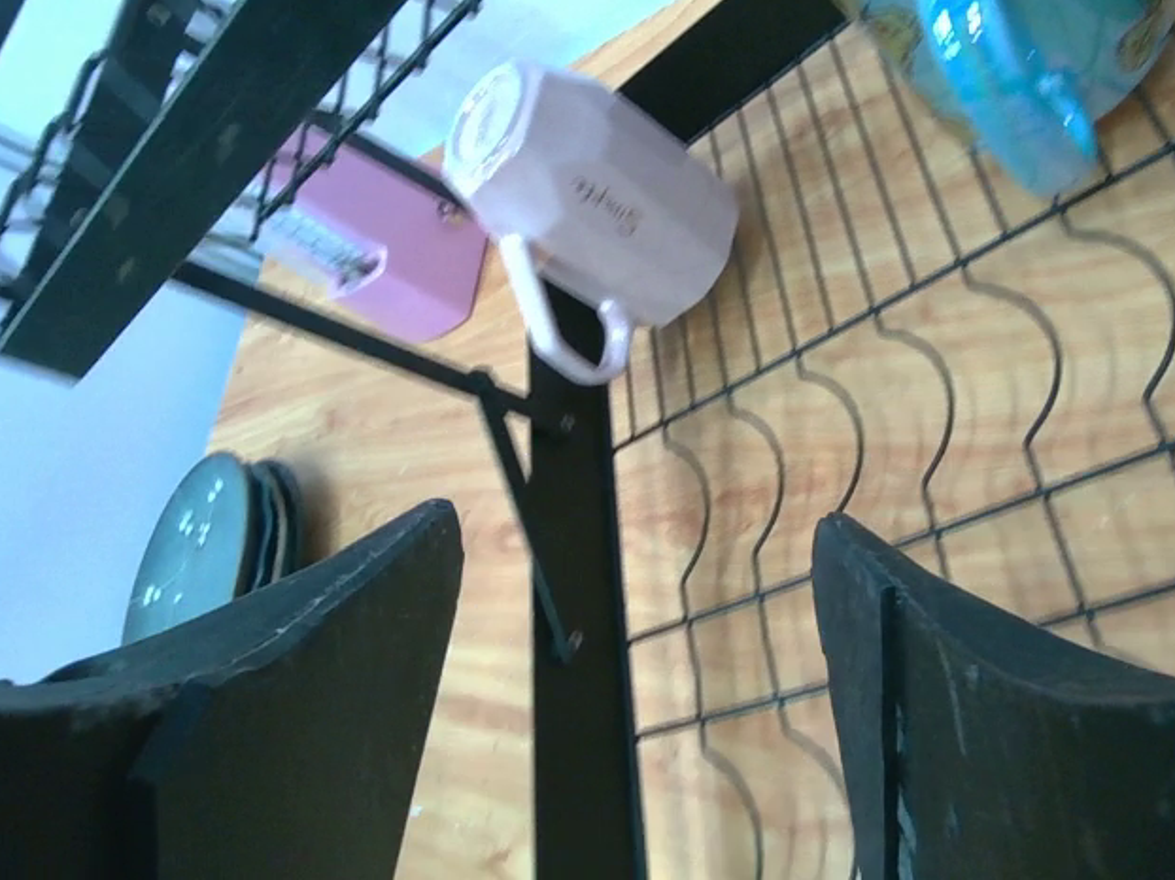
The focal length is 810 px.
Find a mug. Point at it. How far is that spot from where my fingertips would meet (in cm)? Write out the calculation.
Where the fingertips would meet: at (633, 520), depth ≈ 14.9 cm
Mug: at (605, 210), depth ≈ 32.2 cm
Ahead = object depth - fingertip depth = 32.2 - 14.9 = 17.3 cm
Right of the fingertips ≈ -1.8 cm
Down from the fingertips ≈ -10.2 cm
Distance = sqrt(ahead^2 + right^2 + down^2) = sqrt(17.3^2 + (-1.8)^2 + (-10.2)^2) = 20.2 cm
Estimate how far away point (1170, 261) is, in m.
0.26
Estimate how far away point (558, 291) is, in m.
0.38
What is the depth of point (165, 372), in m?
0.87
